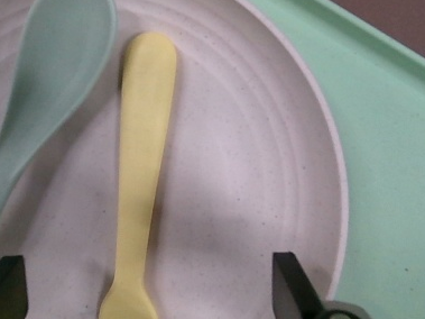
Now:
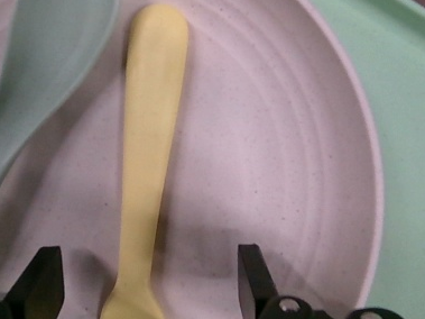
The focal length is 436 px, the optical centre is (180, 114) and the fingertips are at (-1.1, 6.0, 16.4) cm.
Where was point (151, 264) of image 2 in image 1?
[144, 265]
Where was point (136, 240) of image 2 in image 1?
[130, 244]
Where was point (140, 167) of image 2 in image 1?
[134, 178]
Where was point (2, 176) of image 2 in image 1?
[12, 187]
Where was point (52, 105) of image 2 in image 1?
[55, 123]
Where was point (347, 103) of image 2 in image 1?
[316, 121]
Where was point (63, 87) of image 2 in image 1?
[65, 107]
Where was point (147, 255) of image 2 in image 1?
[140, 257]
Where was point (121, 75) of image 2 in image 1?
[117, 96]
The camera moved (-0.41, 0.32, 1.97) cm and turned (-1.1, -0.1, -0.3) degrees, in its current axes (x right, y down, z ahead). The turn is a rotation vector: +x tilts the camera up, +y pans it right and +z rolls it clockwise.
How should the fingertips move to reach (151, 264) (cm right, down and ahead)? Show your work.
In image 1: (144, 265)
Lens distortion: small
Corrected for the turn = (144, 265) rotated by (1.1, 0.1, 0.3) degrees = (144, 255)
Parallax in y = 255 − 264 = -9 px, too small to triangulate
Depth by eye ≈ 16.0 cm
Right of the camera = (x − centre x) × depth ÷ focal length = (151 − 180) × 16.0 ÷ 436 = -1.1 cm
Down from the camera = (y − centre y) × depth ÷ focal length = (264 − 114) × 16.0 ÷ 436 = 5.5 cm
From the fingertips = (right, down, depth) − fingertips = (-1.1, 5.5, 16.0) − (-1.1, 6.0, 16.4) = (0.0, -0.5, -0.4) cm
Would the fingertips close on that exact spot? yes
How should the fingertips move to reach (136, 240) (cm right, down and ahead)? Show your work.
In image 1: (130, 244)
Lens distortion: small
Corrected for the turn = (130, 244) rotated by (1.1, 0.1, 0.3) degrees = (130, 235)
Parallax in x = 130 − 136 = -6 px, too small to triangulate
Depth by eye ≈ 15.9 cm
Right of the camera = (x − centre x) × depth ÷ focal length = (136 − 180) × 15.9 ÷ 436 = -1.6 cm
Down from the camera = (y − centre y) × depth ÷ focal length = (240 − 114) × 15.9 ÷ 436 = 4.6 cm
From the fingertips = (right, down, depth) − fingertips = (-1.6, 4.6, 15.9) − (-1.1, 6.0, 16.4) = (-0.5, -1.4, -0.5) cm
Would the fingertips close on that exact spot? maybe
